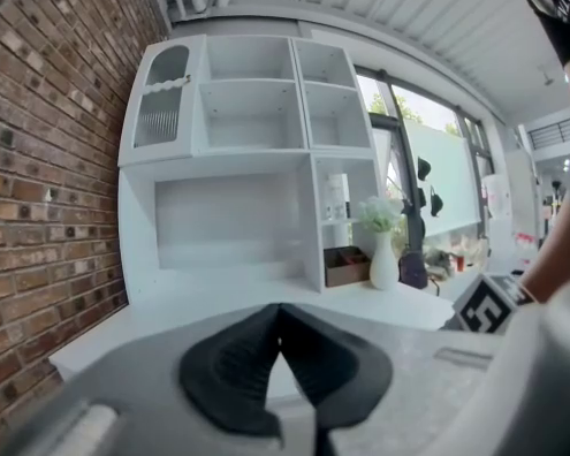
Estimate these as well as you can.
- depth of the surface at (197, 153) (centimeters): 49.3
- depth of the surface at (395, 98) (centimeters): 130.1
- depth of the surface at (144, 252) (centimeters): 57.8
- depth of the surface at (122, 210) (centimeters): 45.4
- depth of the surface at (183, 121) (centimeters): 46.6
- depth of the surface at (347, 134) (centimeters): 74.7
